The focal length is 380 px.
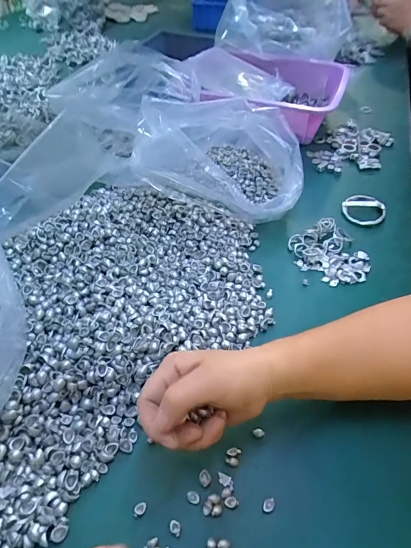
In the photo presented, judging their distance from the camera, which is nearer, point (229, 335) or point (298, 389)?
point (298, 389)

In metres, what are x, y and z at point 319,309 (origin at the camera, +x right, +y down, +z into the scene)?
(0.131, 0.041, 0.434)

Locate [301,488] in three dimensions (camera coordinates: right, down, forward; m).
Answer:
(0.079, 0.176, 0.311)

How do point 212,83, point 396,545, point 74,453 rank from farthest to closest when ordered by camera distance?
point 212,83 → point 74,453 → point 396,545

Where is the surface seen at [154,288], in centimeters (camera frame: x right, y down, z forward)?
(-5.9, 1.7, 43.7)

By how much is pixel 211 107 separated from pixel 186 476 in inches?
16.83

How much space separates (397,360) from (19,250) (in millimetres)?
419

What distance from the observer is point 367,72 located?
777 mm

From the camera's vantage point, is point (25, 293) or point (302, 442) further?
point (25, 293)

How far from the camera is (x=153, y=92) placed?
63.3 cm

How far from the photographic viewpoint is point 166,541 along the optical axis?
0.935 ft

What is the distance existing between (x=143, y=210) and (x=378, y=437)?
389mm

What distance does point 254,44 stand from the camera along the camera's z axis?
0.721 metres

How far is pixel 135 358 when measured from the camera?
37.8 centimetres

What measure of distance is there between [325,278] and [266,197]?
0.146 metres

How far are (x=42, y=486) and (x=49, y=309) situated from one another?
17.1 centimetres

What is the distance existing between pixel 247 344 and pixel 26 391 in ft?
0.712

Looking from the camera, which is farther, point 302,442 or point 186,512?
point 302,442

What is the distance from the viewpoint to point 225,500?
0.997ft

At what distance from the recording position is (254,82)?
0.716 meters

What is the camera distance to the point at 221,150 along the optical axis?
0.573 m

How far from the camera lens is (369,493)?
0.303m

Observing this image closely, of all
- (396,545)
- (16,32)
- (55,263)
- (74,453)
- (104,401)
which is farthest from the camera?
(16,32)
